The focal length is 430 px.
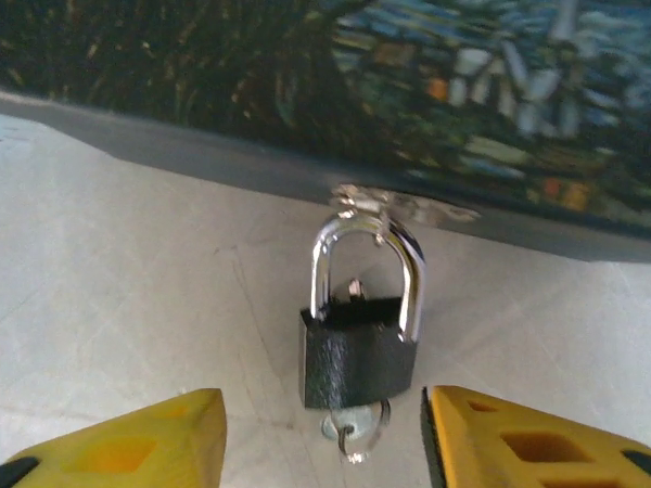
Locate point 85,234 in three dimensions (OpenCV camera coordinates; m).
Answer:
(-0.073, -0.003, 0.127)

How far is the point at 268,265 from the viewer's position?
13.0cm

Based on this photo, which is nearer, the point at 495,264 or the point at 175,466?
the point at 175,466

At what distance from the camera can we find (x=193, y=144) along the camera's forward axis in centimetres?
6.0

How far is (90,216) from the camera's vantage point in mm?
127

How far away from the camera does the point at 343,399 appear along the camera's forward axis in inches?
4.37

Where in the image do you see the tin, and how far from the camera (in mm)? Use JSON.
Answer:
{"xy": [303, 76], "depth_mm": 55}

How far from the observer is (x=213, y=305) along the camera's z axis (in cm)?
12.9

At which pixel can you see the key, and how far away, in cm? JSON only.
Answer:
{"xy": [357, 428], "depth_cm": 12.8}

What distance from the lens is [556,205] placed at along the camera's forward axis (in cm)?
5.7

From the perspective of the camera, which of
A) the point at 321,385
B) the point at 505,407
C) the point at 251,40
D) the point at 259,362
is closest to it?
the point at 251,40

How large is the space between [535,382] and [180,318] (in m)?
0.113

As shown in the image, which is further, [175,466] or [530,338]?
[530,338]

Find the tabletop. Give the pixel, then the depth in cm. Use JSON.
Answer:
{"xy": [118, 271], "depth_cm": 12.8}

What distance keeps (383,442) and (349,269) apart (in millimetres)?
56

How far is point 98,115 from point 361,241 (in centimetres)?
8.8

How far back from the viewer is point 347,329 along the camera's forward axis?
0.104 meters

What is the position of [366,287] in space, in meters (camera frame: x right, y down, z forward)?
(0.013, 0.014, 0.132)

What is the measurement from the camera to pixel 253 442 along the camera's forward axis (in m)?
0.130

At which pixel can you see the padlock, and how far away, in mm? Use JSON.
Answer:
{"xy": [359, 363], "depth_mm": 108}

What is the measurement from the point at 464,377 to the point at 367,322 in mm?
50
